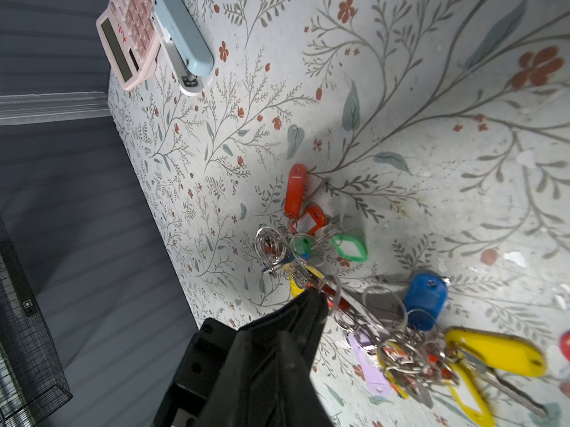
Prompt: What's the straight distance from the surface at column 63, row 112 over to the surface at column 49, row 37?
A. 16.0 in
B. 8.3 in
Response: B

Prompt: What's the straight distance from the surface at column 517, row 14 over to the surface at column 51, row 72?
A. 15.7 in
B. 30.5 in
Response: B

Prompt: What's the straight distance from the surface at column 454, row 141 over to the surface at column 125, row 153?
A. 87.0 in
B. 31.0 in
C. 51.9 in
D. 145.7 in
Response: B

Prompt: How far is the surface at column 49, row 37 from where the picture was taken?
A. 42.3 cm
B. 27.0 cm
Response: A

